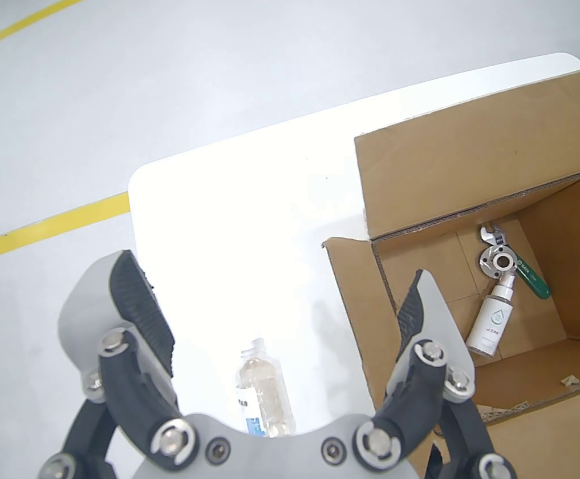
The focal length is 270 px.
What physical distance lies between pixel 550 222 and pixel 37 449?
1.842 metres

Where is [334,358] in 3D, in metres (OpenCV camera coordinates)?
(0.071, 0.190, 0.424)

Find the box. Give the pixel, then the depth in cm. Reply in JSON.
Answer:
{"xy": [472, 149], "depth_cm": 28.2}

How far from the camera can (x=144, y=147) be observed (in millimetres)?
1255

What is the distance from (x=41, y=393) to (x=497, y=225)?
66.52 inches

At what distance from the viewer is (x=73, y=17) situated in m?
1.465

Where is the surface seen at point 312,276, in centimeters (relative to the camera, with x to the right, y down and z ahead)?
(3.7, 6.1, 44.9)

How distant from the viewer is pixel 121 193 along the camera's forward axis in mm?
1231

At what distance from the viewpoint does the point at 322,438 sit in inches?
2.26

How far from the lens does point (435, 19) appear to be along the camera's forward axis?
4.400 feet

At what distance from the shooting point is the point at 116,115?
1.302 meters

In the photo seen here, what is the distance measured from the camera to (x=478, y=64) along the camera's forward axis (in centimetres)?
127.6

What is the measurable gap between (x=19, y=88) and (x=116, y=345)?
213.7 cm

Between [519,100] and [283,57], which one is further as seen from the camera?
[283,57]

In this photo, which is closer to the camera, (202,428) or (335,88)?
(202,428)

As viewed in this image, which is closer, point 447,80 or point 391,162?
point 391,162

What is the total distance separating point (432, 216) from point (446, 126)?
0.089 meters

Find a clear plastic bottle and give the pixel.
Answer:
[262, 394]

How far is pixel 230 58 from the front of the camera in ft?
4.387
